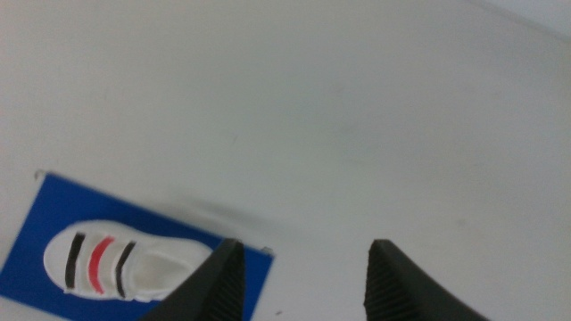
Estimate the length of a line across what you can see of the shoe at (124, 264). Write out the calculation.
True size ≈ 5.3 cm
Opposite edges: (117, 298), (133, 228)
Size in the image = sqrt((133 - 117)^2 + (298 - 228)^2) = 72 px
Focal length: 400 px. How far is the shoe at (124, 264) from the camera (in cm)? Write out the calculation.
Distance = focal length * true size / size in the image = 400 * 5.3 / 72 = 29.4 cm
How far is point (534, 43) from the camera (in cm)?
41.3
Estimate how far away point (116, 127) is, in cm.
34.5
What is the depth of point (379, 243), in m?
0.111
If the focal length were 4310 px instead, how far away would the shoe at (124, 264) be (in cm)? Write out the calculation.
Distance = focal length * true size / size in the image = 4310 * 5.3 / 72 = 317.3 cm
